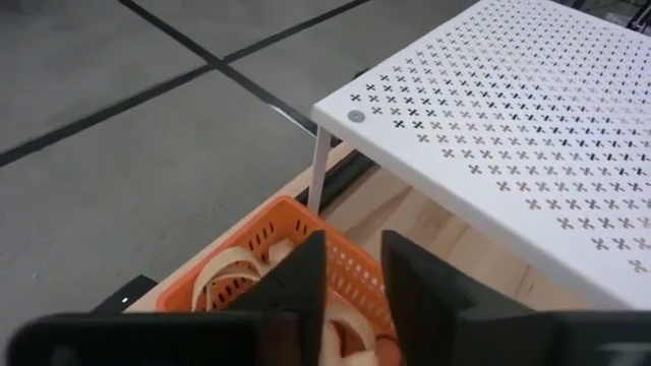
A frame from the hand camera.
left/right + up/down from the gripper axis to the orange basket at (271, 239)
5.4 centimeters to the left, 6.9 centimeters down
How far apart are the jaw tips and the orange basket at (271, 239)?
15.3 centimeters
